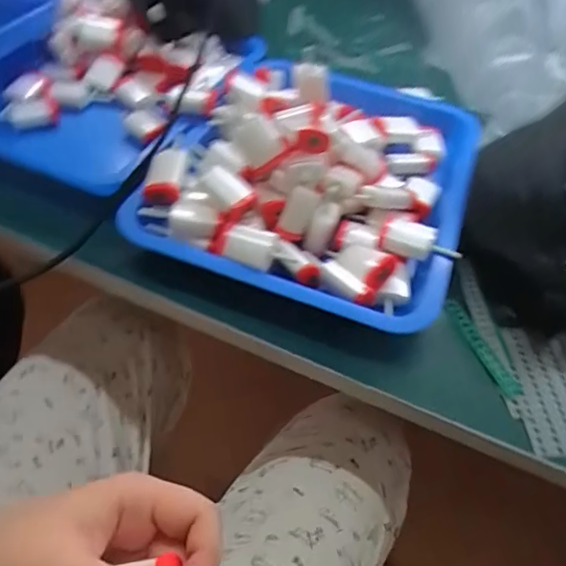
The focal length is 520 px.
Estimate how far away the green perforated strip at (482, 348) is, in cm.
40.1
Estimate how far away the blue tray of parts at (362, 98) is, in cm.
48.6
